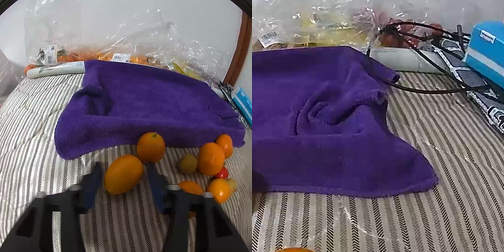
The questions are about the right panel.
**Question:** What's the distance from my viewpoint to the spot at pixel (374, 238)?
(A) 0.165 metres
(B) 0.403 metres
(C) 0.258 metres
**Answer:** (A) 0.165 metres

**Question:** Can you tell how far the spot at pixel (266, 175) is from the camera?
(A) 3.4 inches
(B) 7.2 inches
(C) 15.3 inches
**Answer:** (B) 7.2 inches

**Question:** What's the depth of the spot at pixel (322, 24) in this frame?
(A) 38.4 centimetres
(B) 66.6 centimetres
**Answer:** (A) 38.4 centimetres

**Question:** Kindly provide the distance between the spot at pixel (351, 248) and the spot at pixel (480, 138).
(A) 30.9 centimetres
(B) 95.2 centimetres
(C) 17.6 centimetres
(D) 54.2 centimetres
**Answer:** (C) 17.6 centimetres

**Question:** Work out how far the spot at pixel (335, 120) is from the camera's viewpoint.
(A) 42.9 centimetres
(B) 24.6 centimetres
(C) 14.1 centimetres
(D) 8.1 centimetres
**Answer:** (B) 24.6 centimetres

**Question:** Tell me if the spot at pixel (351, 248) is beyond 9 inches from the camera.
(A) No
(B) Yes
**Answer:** (A) No

